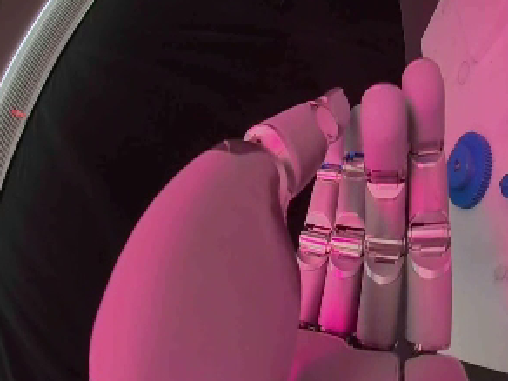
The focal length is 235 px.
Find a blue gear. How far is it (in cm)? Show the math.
Pixel: (469, 171)
Opposite edges: (469, 132), (469, 207)
Size in pixels = 207 - 132 = 75 px
Actual size ≈ 5.8 cm
Depth = focal length · actual size / size in pixels = 235 · 5.8 / 75 = 18.2 cm
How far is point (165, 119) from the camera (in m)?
0.71
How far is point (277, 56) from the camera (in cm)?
75.6
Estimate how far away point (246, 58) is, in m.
0.76
